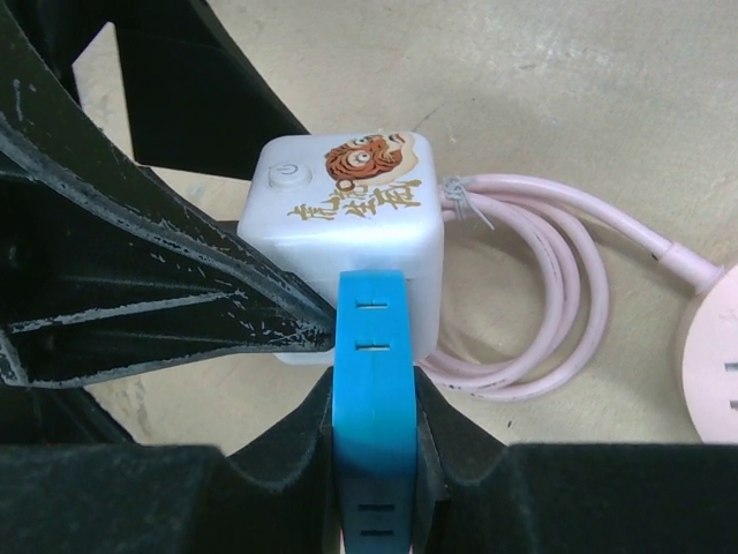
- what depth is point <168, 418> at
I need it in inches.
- 13.4 inches
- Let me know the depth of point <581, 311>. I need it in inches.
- 8.4 inches
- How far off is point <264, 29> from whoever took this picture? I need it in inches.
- 12.0 inches
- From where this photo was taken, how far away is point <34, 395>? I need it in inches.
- 15.3 inches
